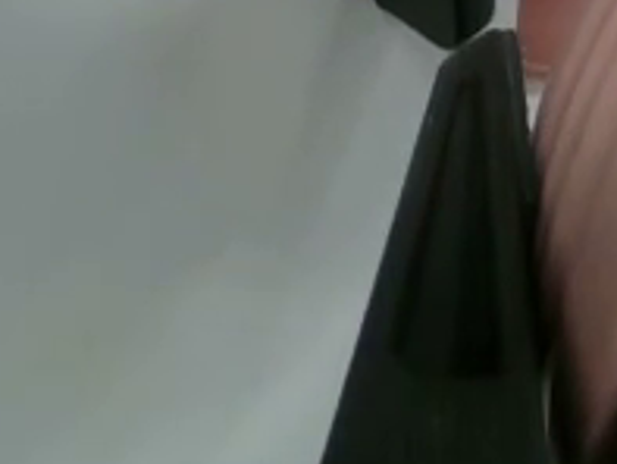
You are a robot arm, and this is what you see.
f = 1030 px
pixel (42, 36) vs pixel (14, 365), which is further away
pixel (14, 365)
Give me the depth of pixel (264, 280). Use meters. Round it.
Looks like 0.22 m.
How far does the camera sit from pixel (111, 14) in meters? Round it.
It's roughly 0.15 m from the lens.
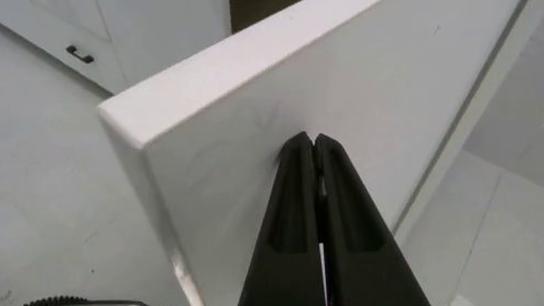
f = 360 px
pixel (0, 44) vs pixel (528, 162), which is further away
pixel (0, 44)
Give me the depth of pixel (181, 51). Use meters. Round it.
Looks like 0.74 m.
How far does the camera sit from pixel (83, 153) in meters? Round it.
It's roughly 1.04 m from the lens.
